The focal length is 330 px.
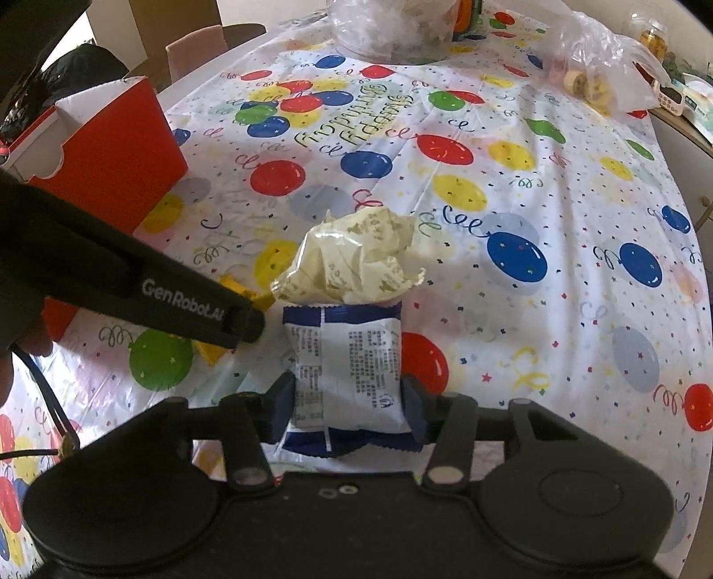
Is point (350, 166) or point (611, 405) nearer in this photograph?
point (611, 405)

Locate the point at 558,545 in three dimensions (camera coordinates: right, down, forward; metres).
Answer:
(0.032, 0.038, 0.033)

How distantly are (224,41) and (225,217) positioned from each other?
70.1 centimetres

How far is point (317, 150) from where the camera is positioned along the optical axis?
0.266m

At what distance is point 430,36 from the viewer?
0.340m

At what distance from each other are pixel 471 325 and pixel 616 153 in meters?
0.321

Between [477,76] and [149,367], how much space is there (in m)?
0.480

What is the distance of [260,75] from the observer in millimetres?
379

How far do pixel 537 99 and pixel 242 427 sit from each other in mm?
464

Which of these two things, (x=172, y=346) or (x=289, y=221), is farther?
(x=289, y=221)

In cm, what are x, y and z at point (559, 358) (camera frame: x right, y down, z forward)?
(12.1, 3.2, 16.3)

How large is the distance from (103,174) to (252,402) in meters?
0.223

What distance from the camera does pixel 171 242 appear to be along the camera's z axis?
0.226 m

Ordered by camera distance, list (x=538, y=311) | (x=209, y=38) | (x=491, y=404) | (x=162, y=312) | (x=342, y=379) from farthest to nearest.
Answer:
1. (x=209, y=38)
2. (x=538, y=311)
3. (x=491, y=404)
4. (x=342, y=379)
5. (x=162, y=312)

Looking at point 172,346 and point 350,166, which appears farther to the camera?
point 350,166

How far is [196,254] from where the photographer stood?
0.218 metres

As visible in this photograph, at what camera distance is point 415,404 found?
10.4 cm

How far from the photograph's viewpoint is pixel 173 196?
25.4 centimetres

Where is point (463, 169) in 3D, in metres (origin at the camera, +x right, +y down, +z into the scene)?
(0.092, -0.109, 0.243)

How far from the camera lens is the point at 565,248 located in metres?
0.200

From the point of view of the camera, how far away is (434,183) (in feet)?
0.772

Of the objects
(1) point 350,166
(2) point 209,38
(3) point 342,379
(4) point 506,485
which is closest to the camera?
(4) point 506,485

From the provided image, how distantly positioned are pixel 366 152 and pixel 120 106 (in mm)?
208
